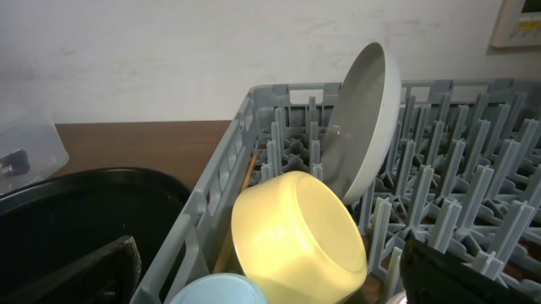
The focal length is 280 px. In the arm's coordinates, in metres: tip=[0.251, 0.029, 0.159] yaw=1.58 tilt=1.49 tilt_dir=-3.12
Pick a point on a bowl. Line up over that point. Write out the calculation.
Bowl: pixel (295, 236)
Spot straight below the gripper: below the image
Error right in the image: about 0.012 m
Error up in the image: about 0.050 m
Image right, in the arm's axes = (cos(yaw), sin(yaw)) = (cos(1.58), sin(1.58)) = (-0.009, 1.000)
Image up, in the arm's axes = (-sin(yaw), cos(yaw)) = (-1.000, -0.009)
Move = error right * image right + error up * image up = 0.012 * (-0.009, 1.000) + 0.050 * (-1.000, -0.009) = (-0.050, 0.012) m
New position = tip + move = (0.251, 0.029) + (-0.050, 0.012) = (0.201, 0.041) m
Length of the move = sqrt((-0.050)^2 + 0.012^2) = 0.051 m
Lined up to begin with (within 0.02 m)? 0.051 >= 0.02, so no
